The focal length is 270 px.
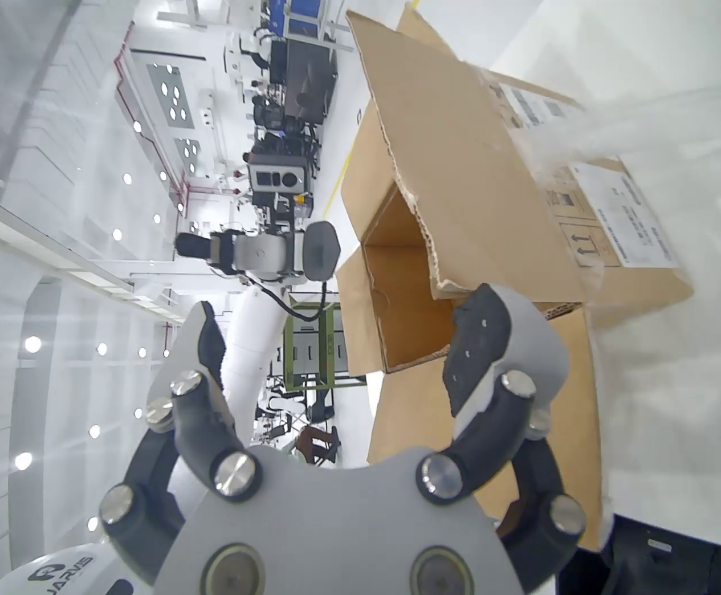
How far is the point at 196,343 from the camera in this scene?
9.2 cm

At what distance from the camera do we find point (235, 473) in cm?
5.6

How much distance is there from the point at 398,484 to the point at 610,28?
0.434 meters

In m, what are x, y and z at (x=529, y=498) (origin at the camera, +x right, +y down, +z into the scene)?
(0.044, 0.053, 0.070)

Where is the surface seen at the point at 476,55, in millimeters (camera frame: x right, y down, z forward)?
(544, -1134, 1197)

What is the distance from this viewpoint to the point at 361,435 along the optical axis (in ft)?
9.007

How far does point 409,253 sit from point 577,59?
35.0cm

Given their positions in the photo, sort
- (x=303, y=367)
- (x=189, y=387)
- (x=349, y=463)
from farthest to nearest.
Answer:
(x=349, y=463) → (x=303, y=367) → (x=189, y=387)

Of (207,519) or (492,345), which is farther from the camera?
(492,345)

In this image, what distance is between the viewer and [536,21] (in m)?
0.307

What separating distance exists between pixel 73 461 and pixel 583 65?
6.494 m

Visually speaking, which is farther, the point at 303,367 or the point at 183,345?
the point at 303,367

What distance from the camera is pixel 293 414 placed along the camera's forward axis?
12.542 ft

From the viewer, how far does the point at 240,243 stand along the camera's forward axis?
0.289 meters

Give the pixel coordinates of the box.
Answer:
(461,186)

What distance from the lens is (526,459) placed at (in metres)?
0.076

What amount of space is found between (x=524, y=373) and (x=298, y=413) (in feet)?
13.695

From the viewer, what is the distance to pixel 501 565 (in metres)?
0.047
